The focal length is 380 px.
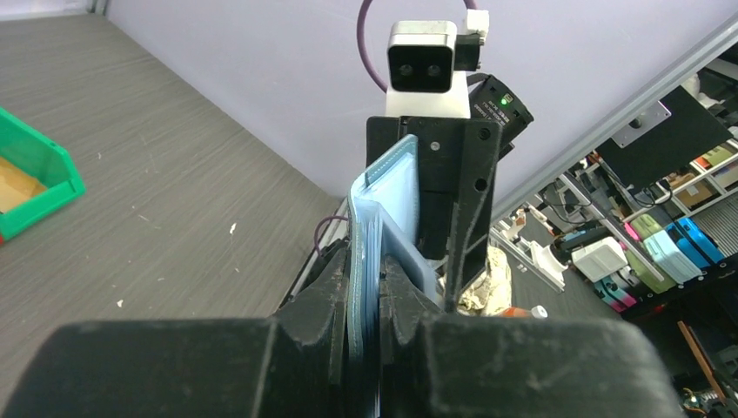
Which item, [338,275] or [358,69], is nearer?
[338,275]

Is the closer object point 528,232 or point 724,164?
point 528,232

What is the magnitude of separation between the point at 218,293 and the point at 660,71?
0.878 m

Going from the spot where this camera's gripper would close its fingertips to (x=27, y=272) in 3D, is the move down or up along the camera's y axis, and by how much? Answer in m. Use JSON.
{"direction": "down", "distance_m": 0.058}

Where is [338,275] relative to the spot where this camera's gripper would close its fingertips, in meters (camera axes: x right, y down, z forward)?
(-0.006, 0.001, -0.039)

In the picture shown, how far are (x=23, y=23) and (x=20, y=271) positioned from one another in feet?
1.741

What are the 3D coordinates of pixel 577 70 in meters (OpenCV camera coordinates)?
(0.401, -0.271, 0.717)

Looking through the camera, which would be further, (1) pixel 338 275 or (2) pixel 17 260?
(2) pixel 17 260

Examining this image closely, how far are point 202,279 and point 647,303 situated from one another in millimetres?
5144

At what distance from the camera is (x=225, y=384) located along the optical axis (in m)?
0.032

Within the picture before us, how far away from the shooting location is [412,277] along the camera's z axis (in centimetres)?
13.0

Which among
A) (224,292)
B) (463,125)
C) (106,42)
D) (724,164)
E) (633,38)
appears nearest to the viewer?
(463,125)

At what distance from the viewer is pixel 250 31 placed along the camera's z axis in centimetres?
81.6

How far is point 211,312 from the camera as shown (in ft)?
1.902

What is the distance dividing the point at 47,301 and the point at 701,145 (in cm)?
117.3

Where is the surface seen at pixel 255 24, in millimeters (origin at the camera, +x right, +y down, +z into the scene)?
(-244, -402, 806)

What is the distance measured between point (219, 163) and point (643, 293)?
16.553 feet

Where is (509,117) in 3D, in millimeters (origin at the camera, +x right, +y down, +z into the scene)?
(115, -76, 307)

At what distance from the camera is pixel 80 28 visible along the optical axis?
30.68 inches

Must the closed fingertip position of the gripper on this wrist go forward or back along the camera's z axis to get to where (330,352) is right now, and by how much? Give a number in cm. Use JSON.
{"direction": "back", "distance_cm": 7.3}

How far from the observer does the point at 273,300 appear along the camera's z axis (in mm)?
659

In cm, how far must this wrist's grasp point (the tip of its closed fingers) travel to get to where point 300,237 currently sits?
66.5

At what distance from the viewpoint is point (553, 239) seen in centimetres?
151.7

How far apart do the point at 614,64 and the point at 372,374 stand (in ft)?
2.695

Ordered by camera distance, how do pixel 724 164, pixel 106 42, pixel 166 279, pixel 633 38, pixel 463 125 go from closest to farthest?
1. pixel 463 125
2. pixel 166 279
3. pixel 633 38
4. pixel 106 42
5. pixel 724 164

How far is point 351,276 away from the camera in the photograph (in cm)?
11.1

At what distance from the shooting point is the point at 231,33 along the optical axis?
82.6cm
